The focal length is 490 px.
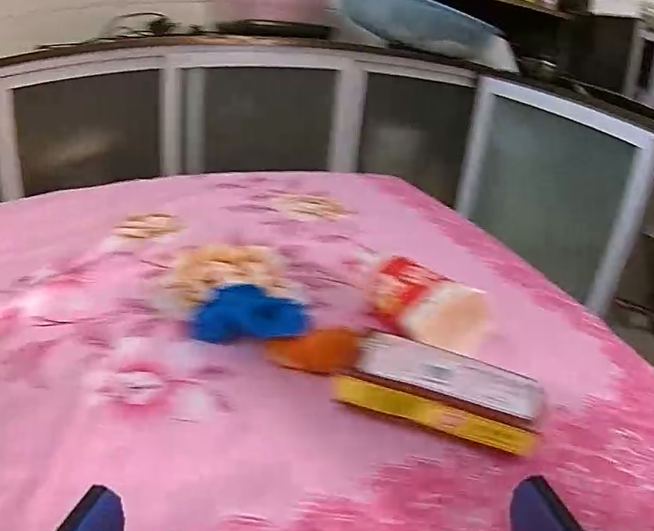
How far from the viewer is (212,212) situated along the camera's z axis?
21.25 inches

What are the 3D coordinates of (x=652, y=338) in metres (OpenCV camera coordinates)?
(0.976, 0.174, 1.209)

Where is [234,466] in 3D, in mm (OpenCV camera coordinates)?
(-49, 104, 235)

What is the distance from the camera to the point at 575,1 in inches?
61.06

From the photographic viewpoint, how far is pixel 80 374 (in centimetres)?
28.2

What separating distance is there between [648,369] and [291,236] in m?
0.378

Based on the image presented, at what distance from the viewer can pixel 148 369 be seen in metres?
0.299

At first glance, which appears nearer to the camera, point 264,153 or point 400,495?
point 400,495

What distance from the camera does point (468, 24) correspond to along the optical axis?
1269mm

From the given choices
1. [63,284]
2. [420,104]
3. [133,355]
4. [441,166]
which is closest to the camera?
[133,355]

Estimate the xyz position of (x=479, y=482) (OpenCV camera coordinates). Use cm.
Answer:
(8.7, 11.8, 24.3)

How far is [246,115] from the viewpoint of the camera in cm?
118.8

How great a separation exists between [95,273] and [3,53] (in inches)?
54.35

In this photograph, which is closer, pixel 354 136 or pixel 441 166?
pixel 354 136

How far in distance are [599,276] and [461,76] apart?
0.737m

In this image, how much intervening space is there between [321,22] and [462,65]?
17.69 inches

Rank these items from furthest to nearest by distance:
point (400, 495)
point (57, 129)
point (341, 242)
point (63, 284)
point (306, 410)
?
point (57, 129) → point (341, 242) → point (63, 284) → point (306, 410) → point (400, 495)

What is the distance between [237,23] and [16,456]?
51.58 inches

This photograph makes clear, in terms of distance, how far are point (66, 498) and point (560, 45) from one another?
1.733 m

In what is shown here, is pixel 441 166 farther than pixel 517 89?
Yes

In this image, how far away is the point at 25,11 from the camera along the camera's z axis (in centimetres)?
119.3

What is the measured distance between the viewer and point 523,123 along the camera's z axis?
1303 mm

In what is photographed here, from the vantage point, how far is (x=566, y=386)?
1.097 feet
